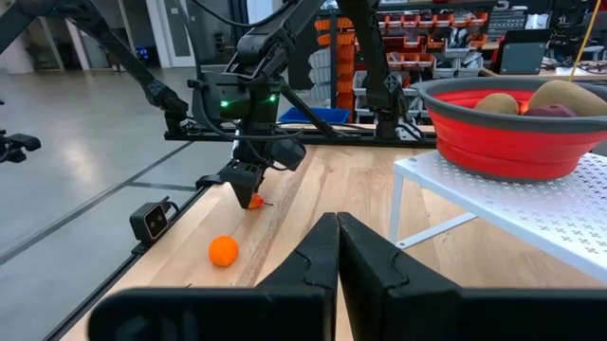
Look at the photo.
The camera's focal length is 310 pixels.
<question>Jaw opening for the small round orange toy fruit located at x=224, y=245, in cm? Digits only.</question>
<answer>3.8</answer>
